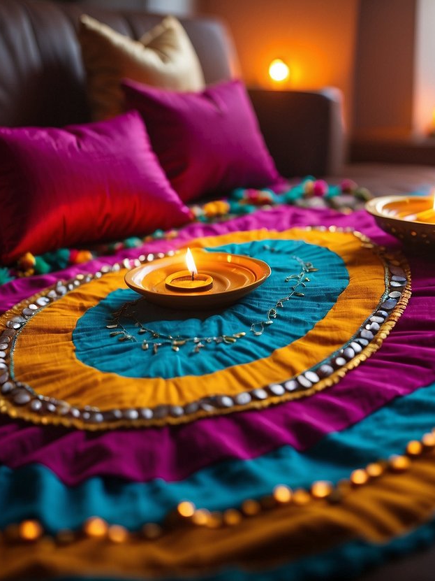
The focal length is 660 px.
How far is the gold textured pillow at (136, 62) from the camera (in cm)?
176.7
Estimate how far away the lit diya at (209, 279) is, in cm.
103.6
